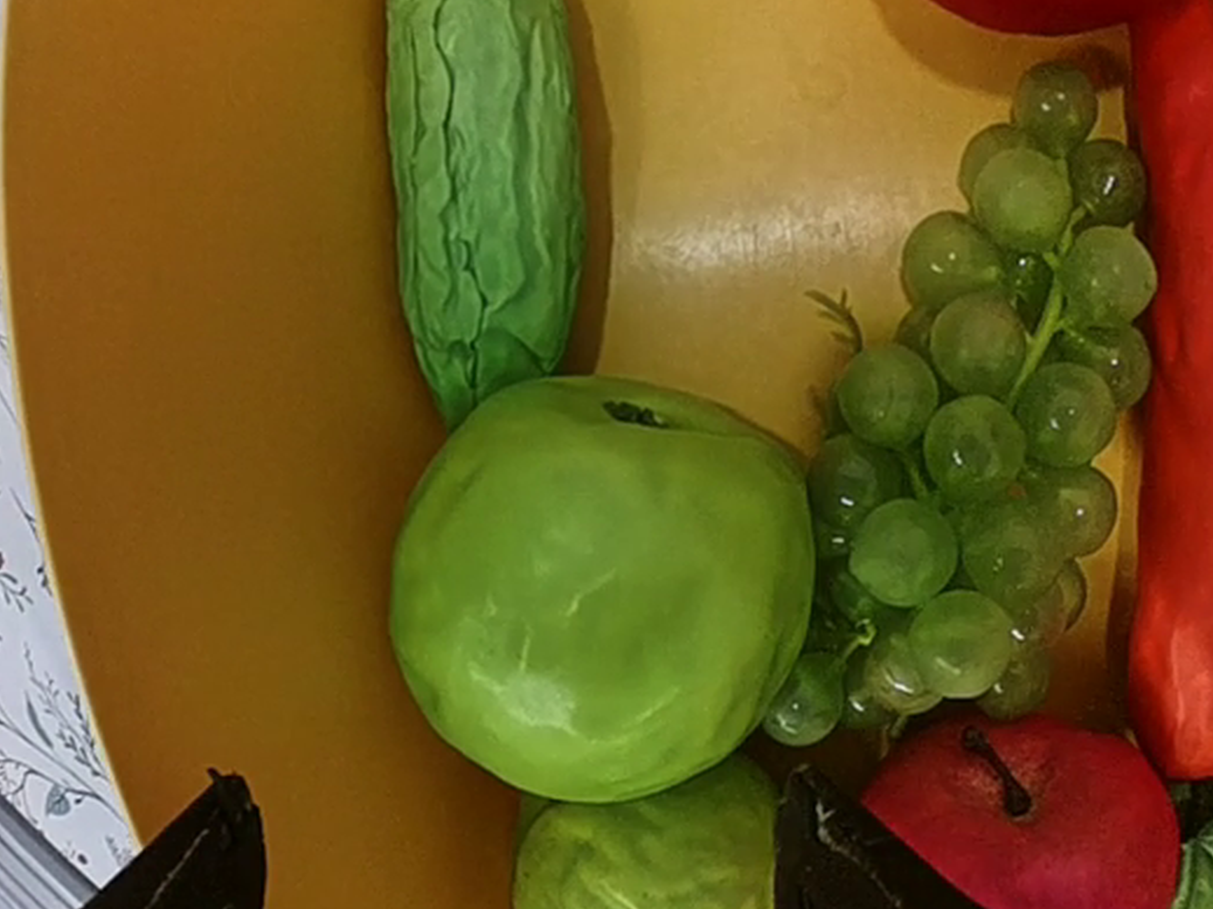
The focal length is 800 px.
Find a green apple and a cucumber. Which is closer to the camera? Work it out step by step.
Green apple: pixel (604, 557), depth: about 11.1 cm
Cucumber: pixel (484, 120), depth: about 14.6 cm
Compare the depths: 11.1 < 14.6
Closer to the camera: green apple
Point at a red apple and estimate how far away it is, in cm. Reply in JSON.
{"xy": [1041, 814], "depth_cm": 10.9}
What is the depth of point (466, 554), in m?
0.120
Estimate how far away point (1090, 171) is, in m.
0.120
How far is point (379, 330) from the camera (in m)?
0.163
